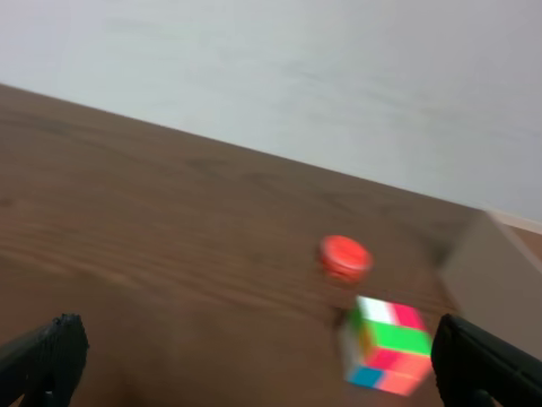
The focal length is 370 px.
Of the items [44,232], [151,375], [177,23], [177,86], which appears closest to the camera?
[151,375]

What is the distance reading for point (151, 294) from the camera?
306mm

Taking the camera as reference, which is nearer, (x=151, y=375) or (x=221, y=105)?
(x=151, y=375)

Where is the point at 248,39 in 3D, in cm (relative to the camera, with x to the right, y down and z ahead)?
(-3.2, -23.4, 52.0)

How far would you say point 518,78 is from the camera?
0.57 meters

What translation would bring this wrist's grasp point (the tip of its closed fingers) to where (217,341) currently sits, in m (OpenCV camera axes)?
(-0.037, 0.075, 0.192)

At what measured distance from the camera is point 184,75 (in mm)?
542

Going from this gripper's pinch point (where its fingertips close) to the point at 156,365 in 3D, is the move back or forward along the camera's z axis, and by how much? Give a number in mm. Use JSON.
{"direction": "forward", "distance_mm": 160}

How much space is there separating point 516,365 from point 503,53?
2.015 feet

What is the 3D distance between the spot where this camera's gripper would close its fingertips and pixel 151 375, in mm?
191

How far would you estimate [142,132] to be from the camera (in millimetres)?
544

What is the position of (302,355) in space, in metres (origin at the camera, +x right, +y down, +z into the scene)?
(0.025, 0.125, 0.302)

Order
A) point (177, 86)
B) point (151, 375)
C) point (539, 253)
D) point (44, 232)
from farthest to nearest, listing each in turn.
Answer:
point (177, 86) → point (539, 253) → point (44, 232) → point (151, 375)

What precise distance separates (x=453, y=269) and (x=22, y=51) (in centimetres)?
65.4

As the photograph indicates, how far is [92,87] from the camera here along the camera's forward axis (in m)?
0.55

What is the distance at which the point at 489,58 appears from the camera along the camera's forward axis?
0.55 m

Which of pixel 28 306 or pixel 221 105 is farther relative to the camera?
pixel 221 105

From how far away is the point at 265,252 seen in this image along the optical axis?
1.310 feet

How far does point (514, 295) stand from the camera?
0.35 m

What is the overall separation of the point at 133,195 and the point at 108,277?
0.13 metres

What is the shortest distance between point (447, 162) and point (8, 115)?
67.8 centimetres

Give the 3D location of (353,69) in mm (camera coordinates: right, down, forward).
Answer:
(122, -199, 550)

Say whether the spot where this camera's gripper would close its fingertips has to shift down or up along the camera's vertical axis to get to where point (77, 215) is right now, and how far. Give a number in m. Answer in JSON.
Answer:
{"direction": "up", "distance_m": 0.022}

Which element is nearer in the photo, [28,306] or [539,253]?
[28,306]

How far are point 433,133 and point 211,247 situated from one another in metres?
0.43

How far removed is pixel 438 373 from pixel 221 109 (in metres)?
0.53

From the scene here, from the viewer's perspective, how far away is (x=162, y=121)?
0.58m
